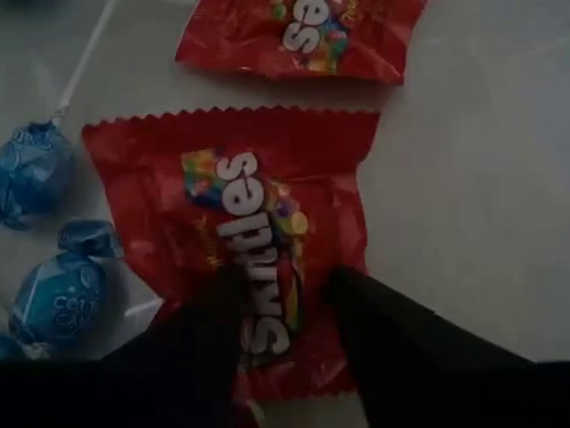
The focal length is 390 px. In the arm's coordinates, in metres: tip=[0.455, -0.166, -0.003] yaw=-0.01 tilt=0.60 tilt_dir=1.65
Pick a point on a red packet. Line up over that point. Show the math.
Red packet: at (229, 180)
Spot straight below the gripper: (292, 282)
Offset right in the picture: about -0.015 m
Offset up in the picture: about 0.022 m
Picture right, in the arm's axes = (cos(yaw), sin(yaw)) = (cos(-0.01), sin(-0.01)) = (1.000, -0.010)
Picture up, in the arm's axes = (-sin(yaw), cos(yaw)) = (0.010, 1.000)
Move = offset right * picture right + offset up * picture up = -0.015 * (1.000, -0.010) + 0.022 * (0.010, 1.000) = (-0.015, 0.022) m
New position = tip + move = (0.455, -0.166) + (-0.015, 0.022) = (0.440, -0.144) m
Length of the move = sqrt((-0.015)^2 + 0.022^2) = 0.027 m
Already lined up (within 0.02 m)? 0.027 >= 0.02, so no
